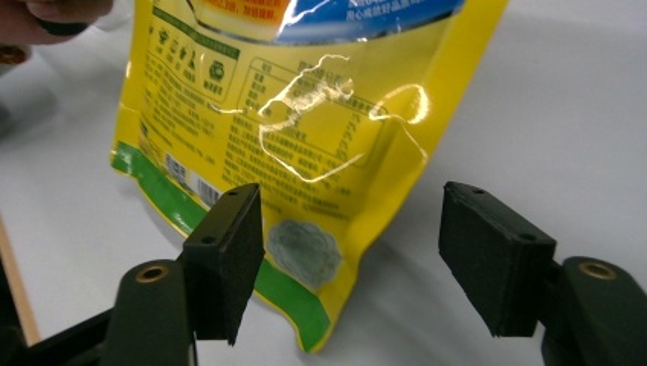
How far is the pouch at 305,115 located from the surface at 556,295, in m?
0.072 metres
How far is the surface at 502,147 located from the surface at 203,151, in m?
0.129 metres
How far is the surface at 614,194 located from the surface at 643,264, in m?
0.027 metres
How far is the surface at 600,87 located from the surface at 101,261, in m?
0.257 metres
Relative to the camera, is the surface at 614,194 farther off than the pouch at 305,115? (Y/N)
Y
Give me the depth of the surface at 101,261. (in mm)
170 millimetres
